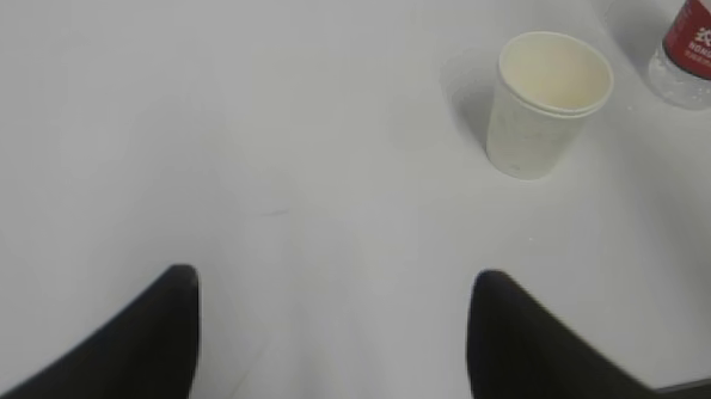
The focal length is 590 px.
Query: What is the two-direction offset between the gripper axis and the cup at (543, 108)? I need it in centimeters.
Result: right: 12.4 cm and down: 3.6 cm
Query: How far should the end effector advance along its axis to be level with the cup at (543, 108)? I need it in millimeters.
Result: 236 mm
